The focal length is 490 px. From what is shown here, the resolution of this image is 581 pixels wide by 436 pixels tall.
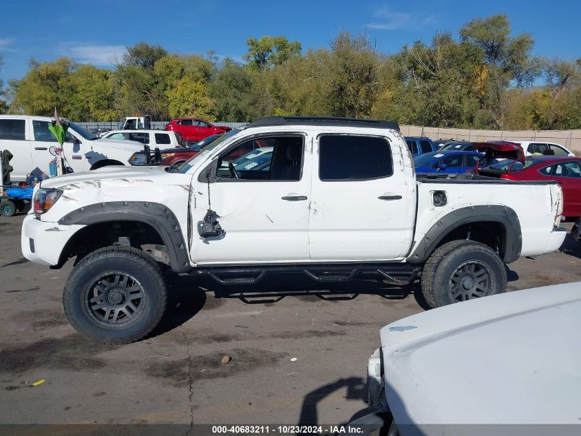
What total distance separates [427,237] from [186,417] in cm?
290

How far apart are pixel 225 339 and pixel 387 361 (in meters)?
2.78

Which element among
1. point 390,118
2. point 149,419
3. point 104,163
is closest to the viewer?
point 149,419

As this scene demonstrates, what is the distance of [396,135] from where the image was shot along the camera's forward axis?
5.15 meters

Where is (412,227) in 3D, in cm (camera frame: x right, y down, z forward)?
(125, 10, 503)

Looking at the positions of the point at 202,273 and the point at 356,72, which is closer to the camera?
the point at 202,273

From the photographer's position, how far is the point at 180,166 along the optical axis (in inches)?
205

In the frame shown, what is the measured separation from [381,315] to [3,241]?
706cm

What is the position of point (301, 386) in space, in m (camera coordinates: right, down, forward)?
(0.09, 1.39, 4.06)

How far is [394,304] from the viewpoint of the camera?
5.95 m

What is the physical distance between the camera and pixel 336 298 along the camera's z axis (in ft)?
20.0

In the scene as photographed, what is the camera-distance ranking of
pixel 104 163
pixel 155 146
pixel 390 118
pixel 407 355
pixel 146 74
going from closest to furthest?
pixel 407 355
pixel 104 163
pixel 155 146
pixel 390 118
pixel 146 74

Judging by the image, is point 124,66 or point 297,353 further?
point 124,66

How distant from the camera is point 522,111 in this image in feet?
147

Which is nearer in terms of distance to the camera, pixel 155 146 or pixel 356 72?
pixel 155 146

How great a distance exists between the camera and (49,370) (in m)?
4.24

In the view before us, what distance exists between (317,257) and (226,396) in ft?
5.50

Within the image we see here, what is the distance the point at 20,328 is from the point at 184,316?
5.41ft

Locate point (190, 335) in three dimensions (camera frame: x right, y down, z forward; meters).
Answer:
(-1.02, 1.19, 4.99)

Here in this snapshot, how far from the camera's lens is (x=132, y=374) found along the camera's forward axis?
4177 mm

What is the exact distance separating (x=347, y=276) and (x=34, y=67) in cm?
6417

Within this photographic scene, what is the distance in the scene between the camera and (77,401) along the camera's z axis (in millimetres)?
3755

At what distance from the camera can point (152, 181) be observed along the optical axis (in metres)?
4.65
